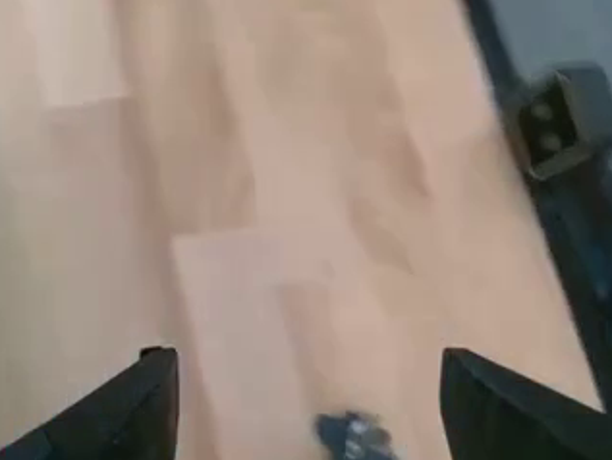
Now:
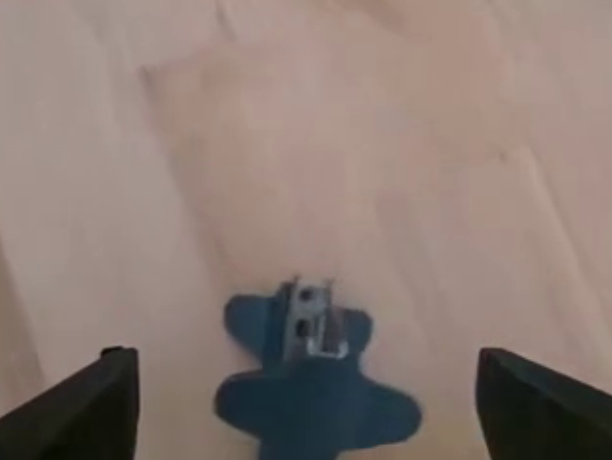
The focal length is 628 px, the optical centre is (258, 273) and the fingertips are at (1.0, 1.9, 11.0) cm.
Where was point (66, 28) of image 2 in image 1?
[246, 259]
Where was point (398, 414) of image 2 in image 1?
out of view
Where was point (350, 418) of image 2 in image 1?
out of view
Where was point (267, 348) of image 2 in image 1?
[338, 446]
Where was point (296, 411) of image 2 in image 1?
out of view
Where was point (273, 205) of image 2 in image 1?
[345, 369]
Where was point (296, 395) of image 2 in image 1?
out of view
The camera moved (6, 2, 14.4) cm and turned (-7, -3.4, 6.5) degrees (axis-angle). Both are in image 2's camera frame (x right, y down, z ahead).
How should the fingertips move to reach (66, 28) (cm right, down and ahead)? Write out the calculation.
Match in image 1: (246, 259)
Lens distortion: small
Corrected for the turn = (246, 259) rotated by (7, 3.4, -6.5) degrees = (277, 181)
Parallax in x = 277 - 66 = 211 px
Pixels from centre = 277 - 258 = 19 px
Depth = (focal length · move right - pixels from centre · move ahead) / parallax = (628 · 6 - 19 · 14.4) / 211 = (3768 - 273.6) / 211 = 3494.4 / 211 = 16.6 cm
Right of the camera = (x - centre x) · depth / focal length = (66 - 258) · 16.6 / 628 = -5.1 cm
Down from the camera = (y - centre y) · depth / focal length = (28 - 273) · 16.6 / 628 = -6.5 cm
From the fingertips = (right, down, depth) - fingertips = (-5.1, -6.5, 16.6) - (1.0, 1.9, 11.0) = (-6.1, -8.4, 5.6) cm
Would the fingertips close on that exact spot? no
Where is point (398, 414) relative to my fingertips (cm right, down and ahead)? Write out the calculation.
Match in image 1: out of view, so can't triangulate
Depth ≈ 11.5 cm
Right of the camera = (x - centre x) · depth / focal length = (398 - 258) · 11.5 / 628 = 2.6 cm
Down from the camera = (y - centre y) · depth / focal length = (414 - 273) · 11.5 / 628 = 2.6 cm
From the fingertips = (right, down, depth) - fingertips = (2.6, 2.6, 11.5) - (1.0, 1.9, 11.0) = (1.6, 0.7, 0.5) cm
Would the fingertips close on that exact spot? yes
